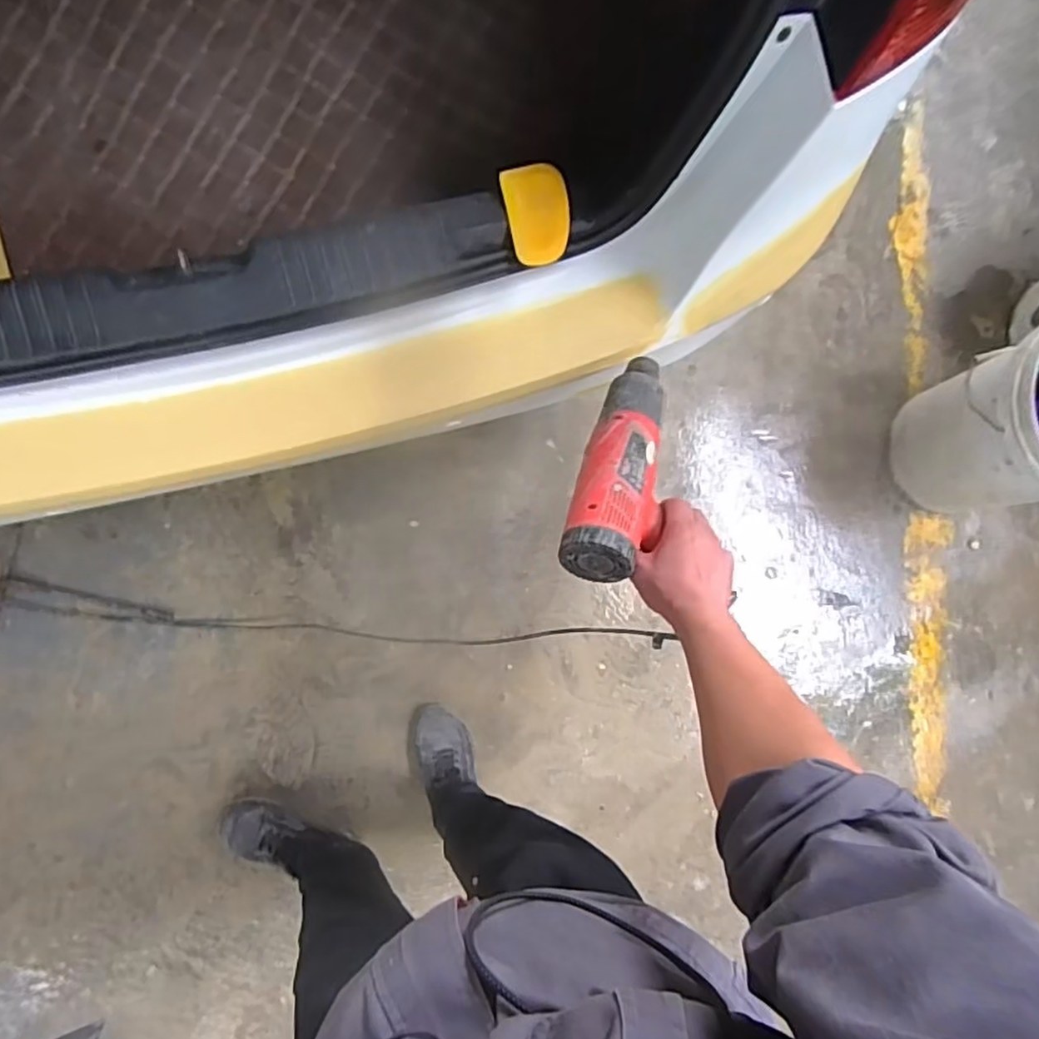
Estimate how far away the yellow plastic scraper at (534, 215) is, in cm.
65.9
